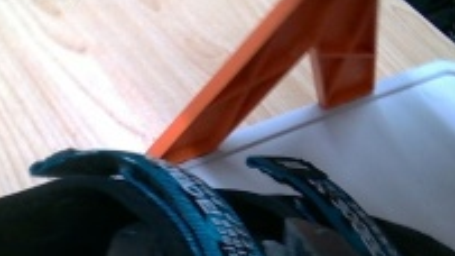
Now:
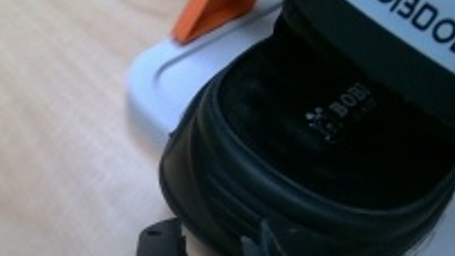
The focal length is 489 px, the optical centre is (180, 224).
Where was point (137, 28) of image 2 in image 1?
[116, 144]
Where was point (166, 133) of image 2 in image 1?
out of view
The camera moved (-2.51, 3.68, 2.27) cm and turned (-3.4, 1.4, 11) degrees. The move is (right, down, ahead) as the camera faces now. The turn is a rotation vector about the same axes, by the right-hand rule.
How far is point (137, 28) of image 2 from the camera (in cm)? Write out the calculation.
In image 1: (116, 144)
Lens distortion: small
With the camera's turn undone = (116, 144) rotated by (3.4, -1.4, -11) degrees = (86, 129)
Parallax in y = 129 - 28 = 101 px
Pixels from centre = 129 - 224 = -95 px
Depth = (focal length · move down - pixels from centre · move ahead) / parallax = (489 · 3.68 - (-95) · 2.27) / 101 = (1799.52 - (-215.65)) / 101 = 2015.17 / 101 = 20.0 cm
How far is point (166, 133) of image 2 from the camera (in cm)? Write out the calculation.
In image 1: out of view, so can't triangulate
Depth by eye ≈ 15.7 cm
